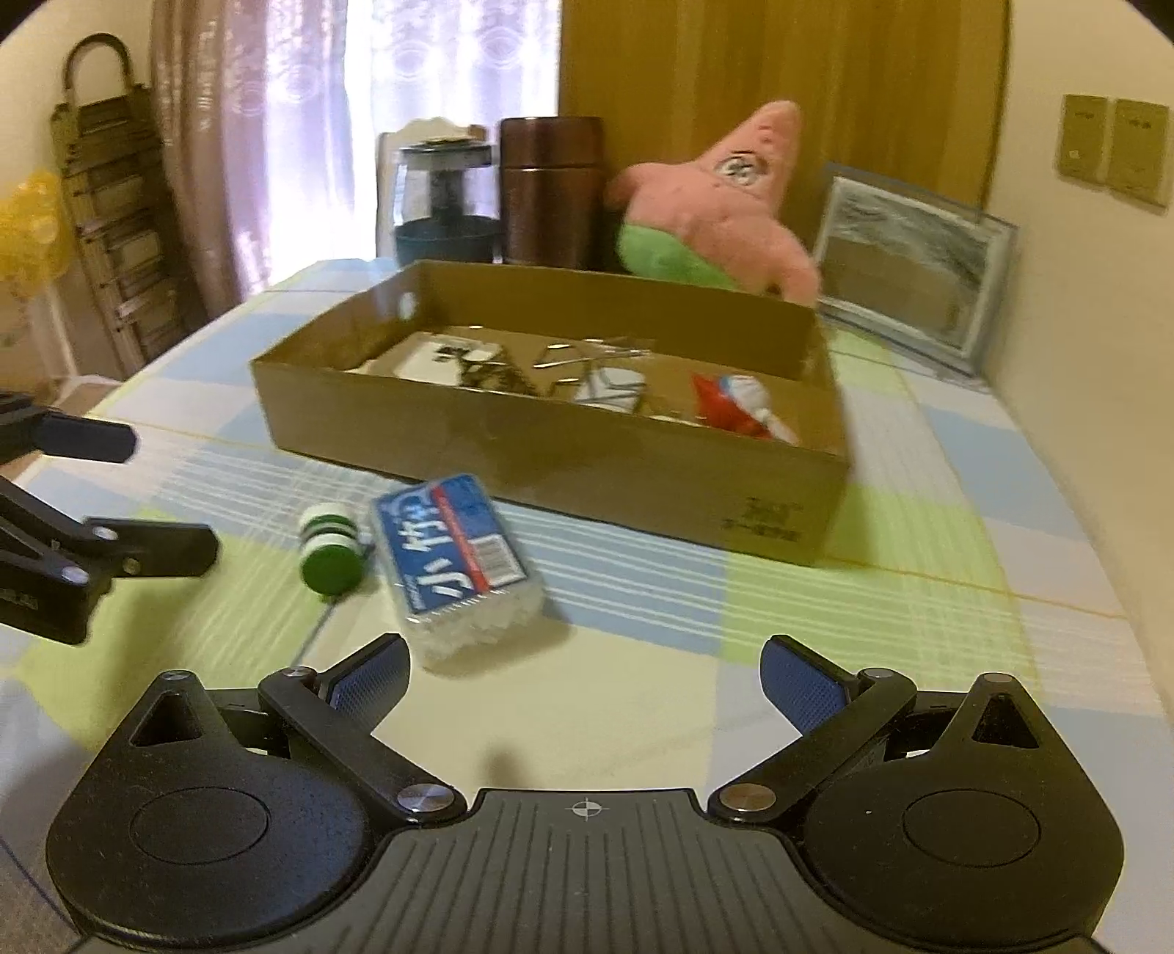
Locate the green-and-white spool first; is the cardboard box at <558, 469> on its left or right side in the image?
Right.

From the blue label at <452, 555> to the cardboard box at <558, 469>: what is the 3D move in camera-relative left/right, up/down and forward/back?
Right: 4.1 cm; up: 3.7 cm; forward: 4.6 cm.

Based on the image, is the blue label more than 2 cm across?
Yes.

